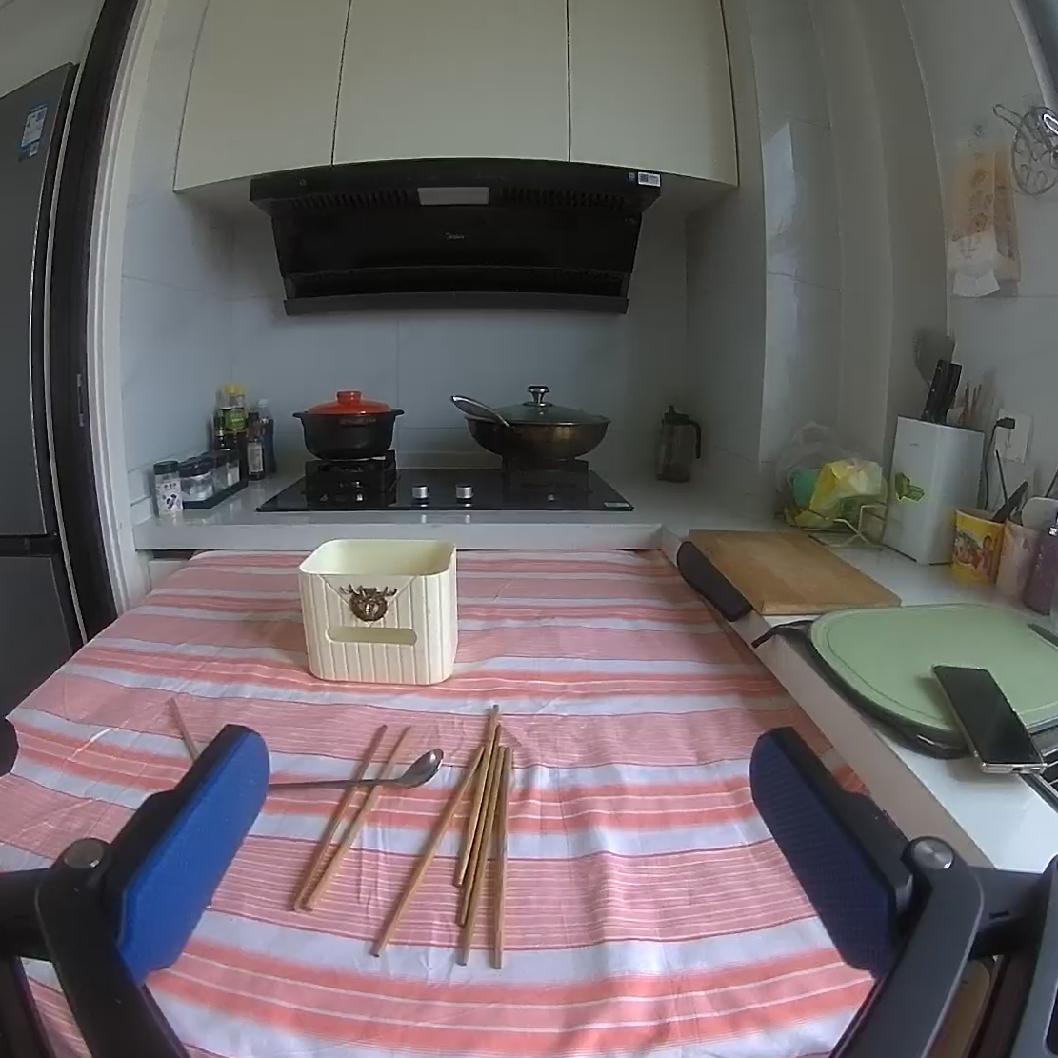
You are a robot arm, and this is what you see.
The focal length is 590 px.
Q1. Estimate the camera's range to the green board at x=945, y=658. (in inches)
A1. I'd estimate 19.3 inches.

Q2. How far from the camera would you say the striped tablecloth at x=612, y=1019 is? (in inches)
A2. Around 9.6 inches.

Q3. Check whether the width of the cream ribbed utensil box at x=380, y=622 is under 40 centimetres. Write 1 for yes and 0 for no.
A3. 1

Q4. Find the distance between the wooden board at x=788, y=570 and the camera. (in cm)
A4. I'd estimate 74.1 centimetres.

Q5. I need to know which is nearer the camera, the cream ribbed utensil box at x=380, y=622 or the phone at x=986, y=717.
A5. The phone is closest.

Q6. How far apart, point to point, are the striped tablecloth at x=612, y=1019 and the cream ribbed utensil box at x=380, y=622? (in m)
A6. I'd say 0.438 metres.

